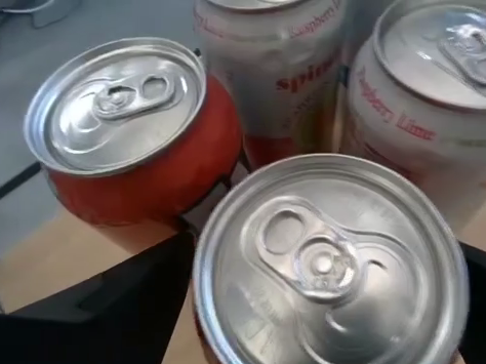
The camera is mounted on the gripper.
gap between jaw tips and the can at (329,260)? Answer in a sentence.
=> It measures 4.2 cm.
